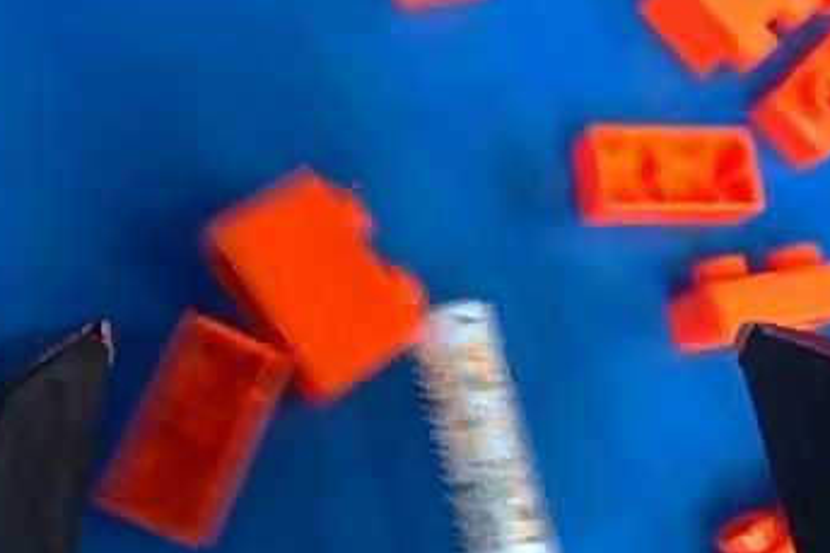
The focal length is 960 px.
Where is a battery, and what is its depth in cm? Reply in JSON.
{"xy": [510, 546], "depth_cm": 13.9}
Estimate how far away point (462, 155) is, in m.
0.164
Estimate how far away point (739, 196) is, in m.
0.165
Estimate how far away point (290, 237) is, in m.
0.142
